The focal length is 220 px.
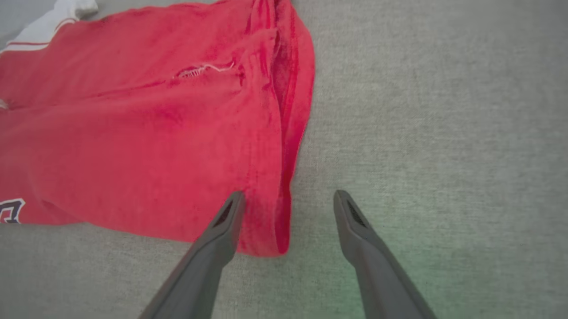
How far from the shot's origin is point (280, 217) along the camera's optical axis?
12.2cm

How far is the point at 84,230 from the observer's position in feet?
0.521

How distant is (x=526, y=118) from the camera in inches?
4.59

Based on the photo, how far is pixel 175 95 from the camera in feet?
0.488

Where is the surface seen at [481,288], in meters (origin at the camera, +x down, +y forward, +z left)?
(0.062, 0.100, -0.095)

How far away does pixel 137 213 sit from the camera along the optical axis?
13.9 cm

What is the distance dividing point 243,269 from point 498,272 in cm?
13.0

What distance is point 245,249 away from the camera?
0.416 ft

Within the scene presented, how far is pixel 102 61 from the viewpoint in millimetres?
191

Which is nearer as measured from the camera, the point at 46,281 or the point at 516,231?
the point at 516,231

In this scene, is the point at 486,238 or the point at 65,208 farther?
the point at 65,208

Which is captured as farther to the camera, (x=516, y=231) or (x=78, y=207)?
(x=78, y=207)

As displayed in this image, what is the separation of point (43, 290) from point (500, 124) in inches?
13.24

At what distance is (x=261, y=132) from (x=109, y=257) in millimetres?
138

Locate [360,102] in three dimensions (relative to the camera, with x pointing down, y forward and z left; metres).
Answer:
(-0.036, 0.138, -0.049)

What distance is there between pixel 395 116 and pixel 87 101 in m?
0.233

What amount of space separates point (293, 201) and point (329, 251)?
0.034m

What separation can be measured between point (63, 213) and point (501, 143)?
0.292 m

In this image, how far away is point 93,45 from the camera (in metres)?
0.203

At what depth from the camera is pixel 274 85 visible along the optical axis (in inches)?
5.53

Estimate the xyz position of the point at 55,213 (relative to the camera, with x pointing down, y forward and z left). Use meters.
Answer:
(0.041, 0.158, 0.171)
